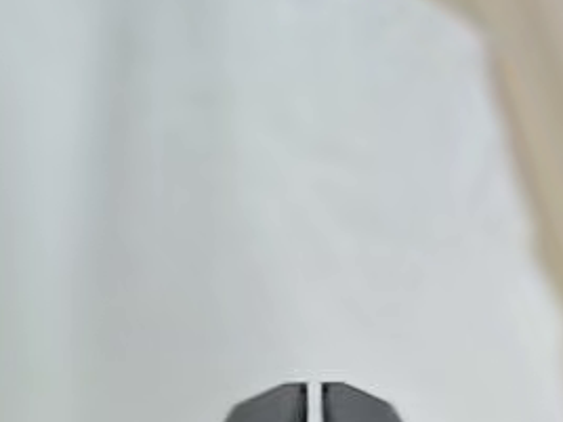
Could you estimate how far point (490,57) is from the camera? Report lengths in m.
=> 0.475 m, roughly.
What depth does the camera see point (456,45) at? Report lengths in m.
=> I'd estimate 0.444 m.
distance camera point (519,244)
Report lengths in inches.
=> It's roughly 15.4 in from the lens.
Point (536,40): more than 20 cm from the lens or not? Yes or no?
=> Yes
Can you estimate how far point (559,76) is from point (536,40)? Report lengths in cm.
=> The distance is about 3.2 cm.
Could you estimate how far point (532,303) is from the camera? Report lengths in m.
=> Estimated at 0.371 m.
